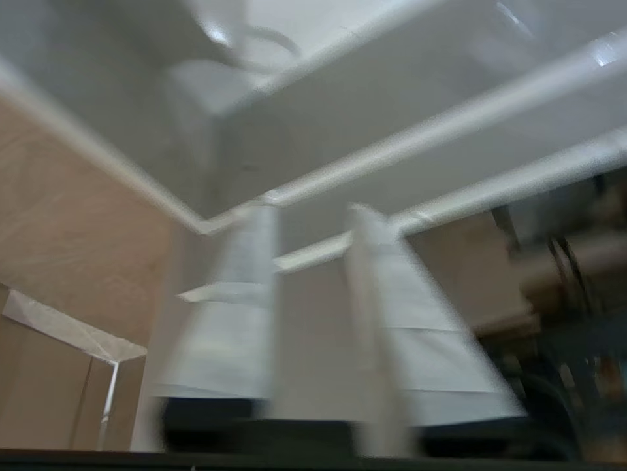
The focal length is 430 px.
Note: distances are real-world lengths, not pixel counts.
Find the distance between the spot at pixel 85,306 and the spot at pixel 36,352.
Answer:
32.2 centimetres
Find the distance between the spot at pixel 452,105 and the spot at pixel 15,398.
Answer:
178.1 centimetres
Find the distance between the spot at pixel 351,21 and the spot at pixel 375,188.
Answer:
18.0 centimetres
Can you tell how far the spot at pixel 603,48 is from the camera?
Answer:
28.9 centimetres
Work out how much farther the spot at pixel 85,306 lies from the camera than the spot at pixel 375,188 does.
Answer:
117.8 centimetres
Would you say the spot at pixel 351,21 sits under 70 centimetres away from the camera? (Y/N)
Answer:
Y
Work out which of the spot at pixel 452,105 and the spot at pixel 36,352 is closer to the camera.
Answer:
The spot at pixel 452,105
Report the depth value at the spot at pixel 15,398.
Answer:
145.3 centimetres
